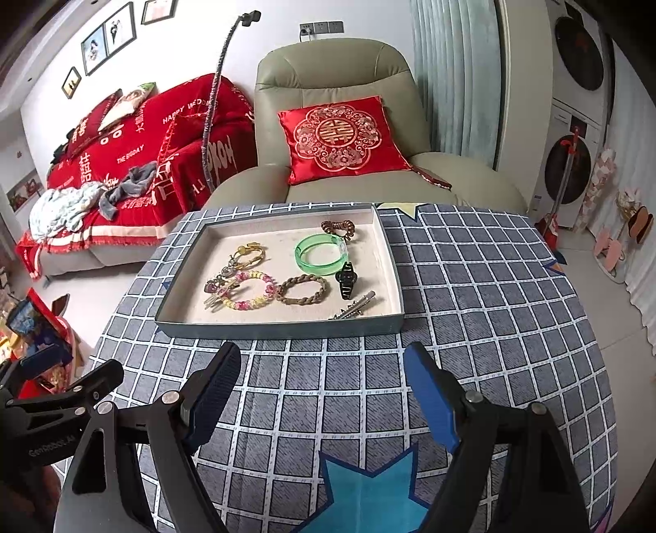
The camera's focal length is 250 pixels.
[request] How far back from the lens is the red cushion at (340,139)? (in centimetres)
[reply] The camera is 76.1 centimeters from the red cushion at (340,139).
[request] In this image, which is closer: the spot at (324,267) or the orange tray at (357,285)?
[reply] I can't spot any orange tray.
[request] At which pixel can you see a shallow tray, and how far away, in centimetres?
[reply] (279,328), 24.8 centimeters
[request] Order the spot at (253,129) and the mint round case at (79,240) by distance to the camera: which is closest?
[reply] I can't see the mint round case here.
